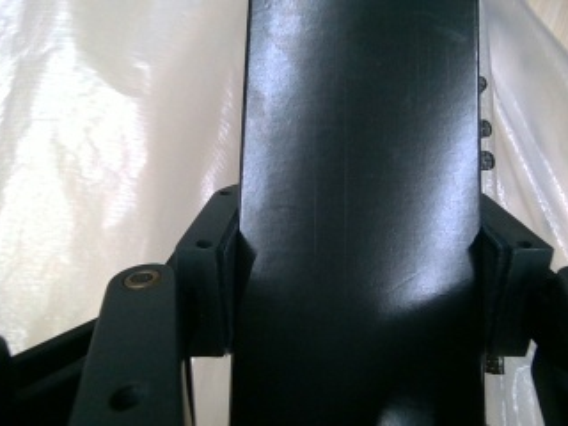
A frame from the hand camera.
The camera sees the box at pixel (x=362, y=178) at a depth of 0.086 m.
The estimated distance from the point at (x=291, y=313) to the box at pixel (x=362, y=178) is 0.034 m.
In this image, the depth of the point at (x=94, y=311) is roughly 0.188 m.
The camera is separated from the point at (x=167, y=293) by 0.071 m.
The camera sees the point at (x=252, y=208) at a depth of 0.088 m.
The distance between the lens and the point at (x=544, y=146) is 0.189 m.
